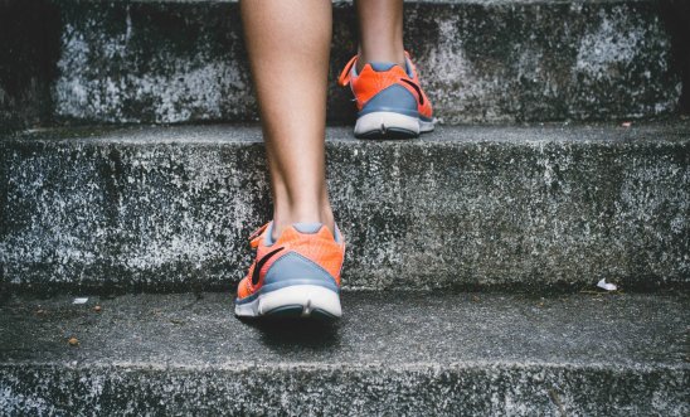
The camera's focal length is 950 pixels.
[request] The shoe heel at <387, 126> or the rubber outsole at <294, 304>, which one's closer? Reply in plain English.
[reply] In this photo, of the rubber outsole at <294, 304> and the shoe heel at <387, 126>, the one closer to the camera is the rubber outsole.
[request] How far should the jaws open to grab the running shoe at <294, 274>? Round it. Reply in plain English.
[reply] The width across the running shoe at <294, 274> works out to 10 centimetres.
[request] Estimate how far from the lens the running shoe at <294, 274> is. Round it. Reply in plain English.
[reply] Measured from the camera, the running shoe at <294, 274> is 84 centimetres away.
